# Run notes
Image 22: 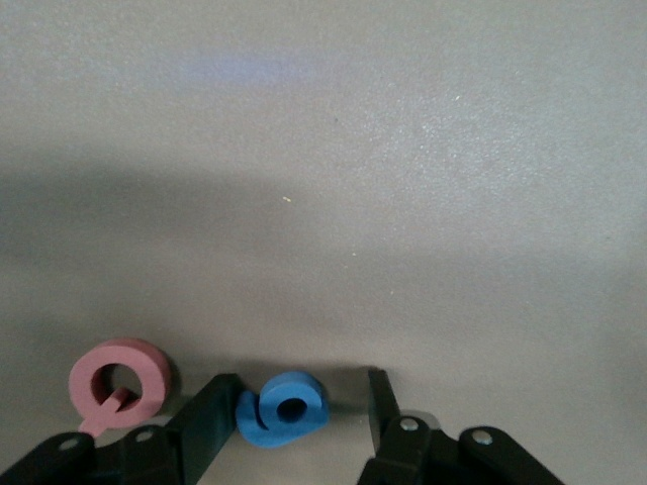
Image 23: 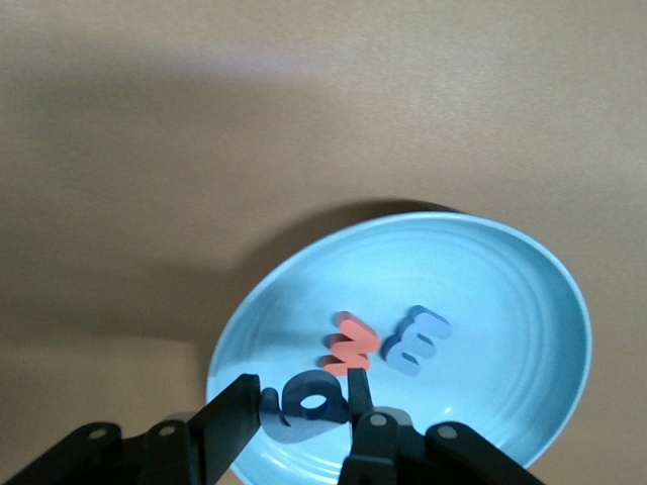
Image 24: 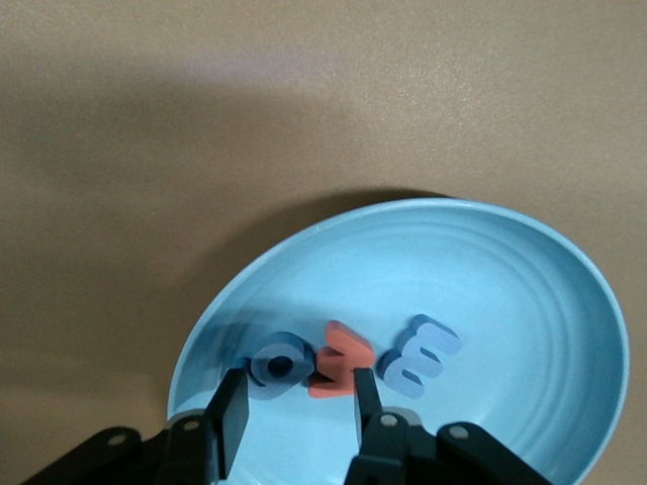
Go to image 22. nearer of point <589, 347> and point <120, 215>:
point <120, 215>
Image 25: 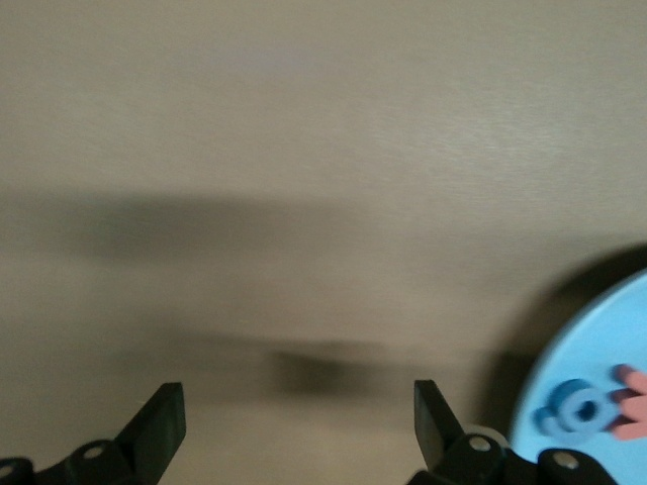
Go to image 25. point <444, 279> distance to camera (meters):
0.191
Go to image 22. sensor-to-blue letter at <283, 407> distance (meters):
0.148
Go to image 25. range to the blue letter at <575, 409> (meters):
0.187
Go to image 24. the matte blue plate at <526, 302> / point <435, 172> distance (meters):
0.074
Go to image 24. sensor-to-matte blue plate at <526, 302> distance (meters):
0.176
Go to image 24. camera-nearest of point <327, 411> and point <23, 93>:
point <23, 93>
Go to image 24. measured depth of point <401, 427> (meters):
0.113
